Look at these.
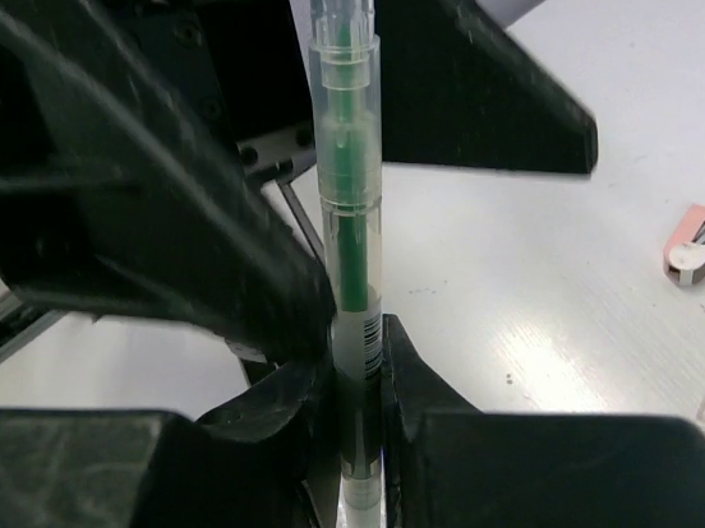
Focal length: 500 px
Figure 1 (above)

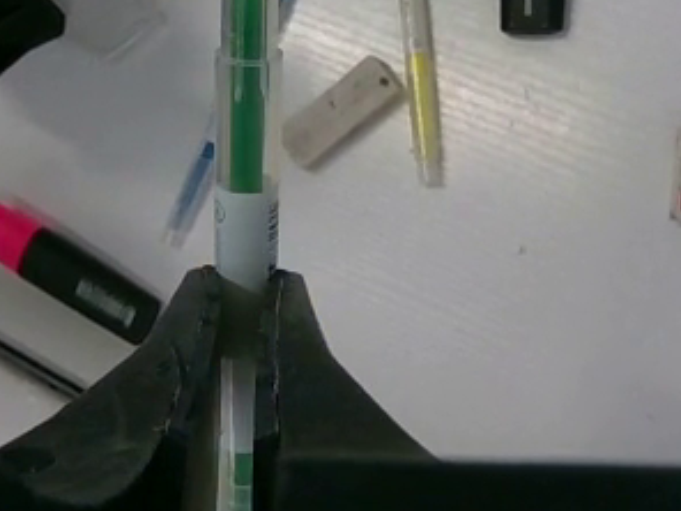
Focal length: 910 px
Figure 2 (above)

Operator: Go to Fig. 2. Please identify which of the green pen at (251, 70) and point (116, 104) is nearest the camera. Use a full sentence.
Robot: When the green pen at (251, 70) and point (116, 104) are compared by distance to the camera, the closer is the green pen at (251, 70).
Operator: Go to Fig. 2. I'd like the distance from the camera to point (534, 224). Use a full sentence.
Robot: The estimated depth of point (534, 224) from the camera is 35.6 cm.
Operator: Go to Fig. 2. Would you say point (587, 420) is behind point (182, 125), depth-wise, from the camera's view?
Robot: no
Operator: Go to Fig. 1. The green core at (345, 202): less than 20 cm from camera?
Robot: yes
